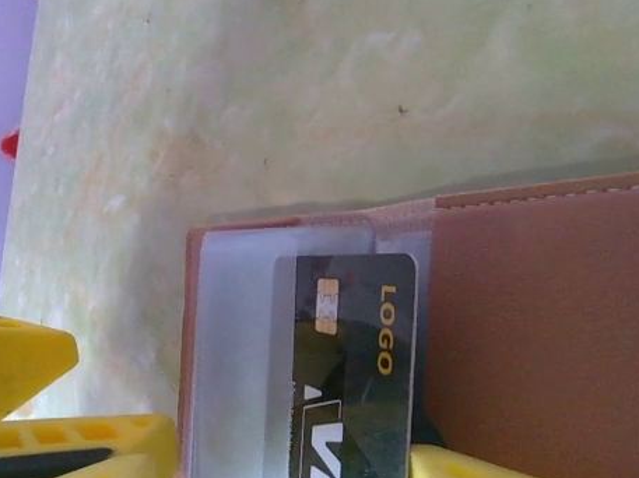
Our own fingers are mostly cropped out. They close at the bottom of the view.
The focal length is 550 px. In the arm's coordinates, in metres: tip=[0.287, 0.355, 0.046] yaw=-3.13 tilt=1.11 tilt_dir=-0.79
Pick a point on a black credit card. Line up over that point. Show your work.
Black credit card: pixel (355, 415)
Spot straight below the gripper: (325, 470)
Offset right in the image ≈ 0.010 m
Offset up in the image ≈ 0.009 m
Image right, in the arm's axes = (cos(yaw), sin(yaw)) = (cos(-3.13), sin(-3.13)) = (-1.000, -0.012)
Image up, in the arm's axes = (-sin(yaw), cos(yaw)) = (0.012, -1.000)
Move = offset right * image right + offset up * image up = 0.010 * (-1.000, -0.012) + 0.009 * (0.012, -1.000) = (-0.010, -0.009) m
Goal = tip + move = (0.287, 0.355) + (-0.010, -0.009) = (0.277, 0.346) m
Distance to move = sqrt((-0.010)^2 + (-0.009)^2) = 0.013 m
Already lined up (within 0.02 m)? 0.013 < 0.02, so yes
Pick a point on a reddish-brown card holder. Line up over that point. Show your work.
Reddish-brown card holder: pixel (558, 331)
Spot straight below the gripper: (325, 470)
Offset right in the image ≈ 0.037 m
Offset up in the image ≈ 0.022 m
Image right, in the arm's axes = (cos(yaw), sin(yaw)) = (cos(-3.13), sin(-3.13)) = (-1.000, -0.012)
Image up, in the arm's axes = (-sin(yaw), cos(yaw)) = (0.012, -1.000)
Move = offset right * image right + offset up * image up = 0.037 * (-1.000, -0.012) + 0.022 * (0.012, -1.000) = (-0.037, -0.022) m
Goal = tip + move = (0.287, 0.355) + (-0.037, -0.022) = (0.250, 0.333) m
Distance to move = sqrt((-0.037)^2 + (-0.022)^2) = 0.043 m
Already lined up (within 0.02 m)? 0.043 >= 0.02, so no
